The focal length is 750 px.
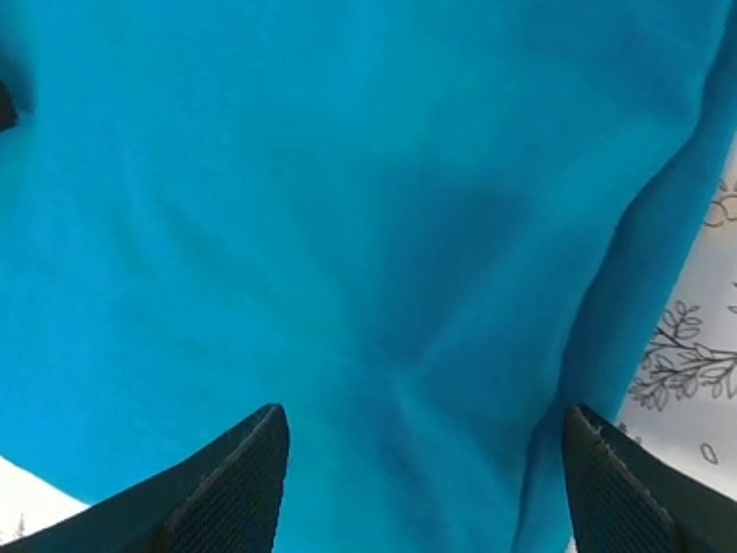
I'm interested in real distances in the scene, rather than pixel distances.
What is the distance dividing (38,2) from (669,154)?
156 millimetres

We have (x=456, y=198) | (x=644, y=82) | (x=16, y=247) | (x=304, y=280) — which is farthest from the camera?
(x=16, y=247)

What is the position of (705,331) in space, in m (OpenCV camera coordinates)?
(0.069, 0.011, 0.147)

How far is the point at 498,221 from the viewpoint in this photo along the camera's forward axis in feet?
0.475

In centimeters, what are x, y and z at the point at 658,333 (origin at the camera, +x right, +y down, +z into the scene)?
(6.1, 1.2, 15.3)

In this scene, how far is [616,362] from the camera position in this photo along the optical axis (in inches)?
5.77

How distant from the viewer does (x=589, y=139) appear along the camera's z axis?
133 millimetres

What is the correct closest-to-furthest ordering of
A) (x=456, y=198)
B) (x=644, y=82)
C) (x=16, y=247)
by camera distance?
(x=644, y=82) → (x=456, y=198) → (x=16, y=247)

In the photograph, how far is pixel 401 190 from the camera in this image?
154 millimetres

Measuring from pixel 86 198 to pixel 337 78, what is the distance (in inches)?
3.20

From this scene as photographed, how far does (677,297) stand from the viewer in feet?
0.487

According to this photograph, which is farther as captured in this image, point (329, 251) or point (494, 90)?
point (329, 251)

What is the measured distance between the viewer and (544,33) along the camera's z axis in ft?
0.436

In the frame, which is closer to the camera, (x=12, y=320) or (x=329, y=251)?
(x=329, y=251)

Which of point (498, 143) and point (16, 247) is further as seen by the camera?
point (16, 247)

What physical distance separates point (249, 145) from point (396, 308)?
4.8 centimetres

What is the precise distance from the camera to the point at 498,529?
6.17 inches

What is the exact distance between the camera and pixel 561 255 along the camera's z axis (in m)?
0.140

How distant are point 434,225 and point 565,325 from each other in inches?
1.31

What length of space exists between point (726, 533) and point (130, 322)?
0.158 metres

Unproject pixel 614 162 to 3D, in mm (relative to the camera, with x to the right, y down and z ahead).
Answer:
(44, -20, 131)

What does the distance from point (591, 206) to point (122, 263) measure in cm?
12.0

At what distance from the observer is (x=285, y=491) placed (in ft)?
0.609
